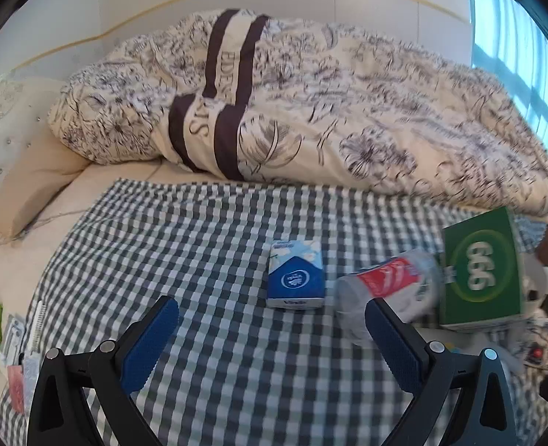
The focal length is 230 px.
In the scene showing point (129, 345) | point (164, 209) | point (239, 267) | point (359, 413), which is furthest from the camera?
point (164, 209)

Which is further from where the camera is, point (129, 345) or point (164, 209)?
point (164, 209)

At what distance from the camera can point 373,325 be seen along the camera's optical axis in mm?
98

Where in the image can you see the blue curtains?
[531, 73]

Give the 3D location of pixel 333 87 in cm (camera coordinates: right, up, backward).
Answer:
(13.1, 30.0, -42.7)

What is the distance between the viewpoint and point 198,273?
0.773ft

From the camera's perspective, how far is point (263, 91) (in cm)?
44.3

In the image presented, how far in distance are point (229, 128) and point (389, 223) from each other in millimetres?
259

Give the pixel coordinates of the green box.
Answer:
(481, 273)

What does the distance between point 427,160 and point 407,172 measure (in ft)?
0.15

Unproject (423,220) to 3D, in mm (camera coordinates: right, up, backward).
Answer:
(208, 6, -269)

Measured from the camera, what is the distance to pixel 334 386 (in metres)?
0.14

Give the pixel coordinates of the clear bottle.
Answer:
(387, 287)

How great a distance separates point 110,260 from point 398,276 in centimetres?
32.5

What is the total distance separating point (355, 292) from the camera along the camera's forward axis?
0.15 meters

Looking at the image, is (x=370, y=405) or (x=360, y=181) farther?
(x=360, y=181)

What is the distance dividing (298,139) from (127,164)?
1.399 feet

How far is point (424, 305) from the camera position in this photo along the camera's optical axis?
6.02 inches

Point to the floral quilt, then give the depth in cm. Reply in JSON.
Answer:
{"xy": [354, 103], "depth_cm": 37.7}

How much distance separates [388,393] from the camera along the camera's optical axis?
12.9 centimetres

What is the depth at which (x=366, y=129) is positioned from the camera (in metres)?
0.31
